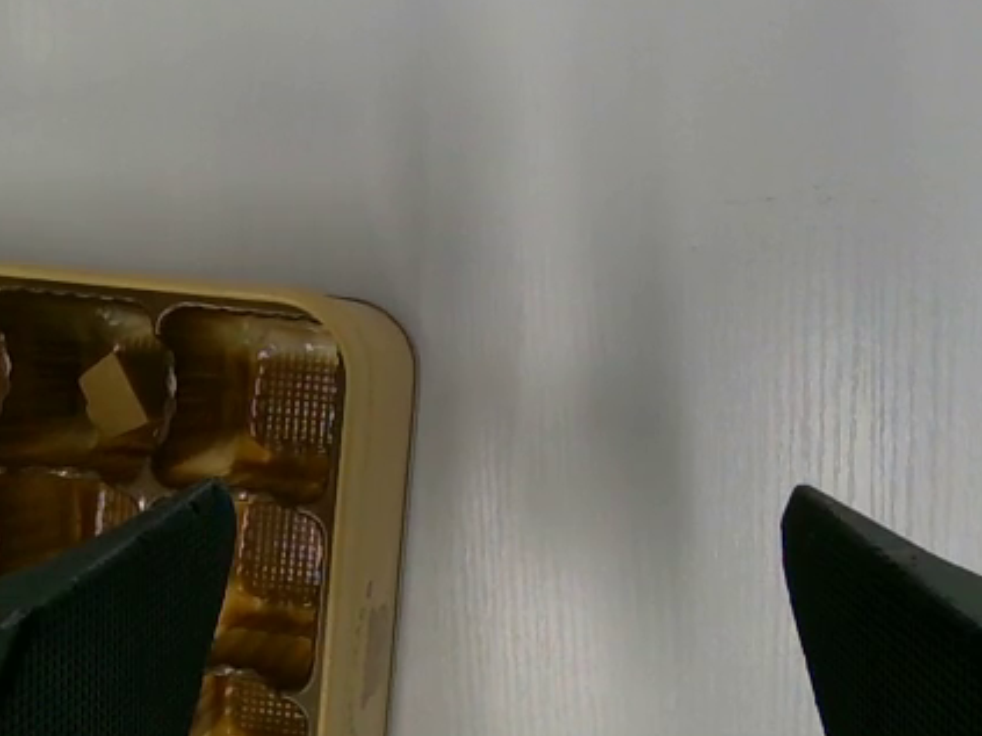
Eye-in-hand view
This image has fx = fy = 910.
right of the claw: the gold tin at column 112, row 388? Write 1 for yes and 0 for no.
0
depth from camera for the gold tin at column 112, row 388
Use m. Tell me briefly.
It's 0.229 meters away.
